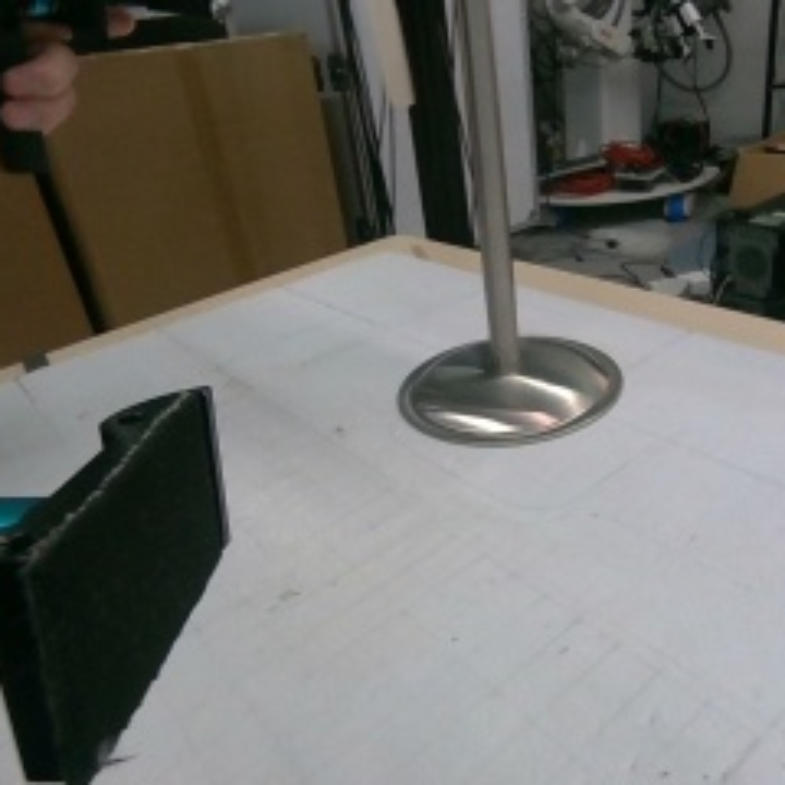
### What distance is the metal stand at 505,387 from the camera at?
458 millimeters

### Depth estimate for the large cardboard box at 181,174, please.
1887 millimeters

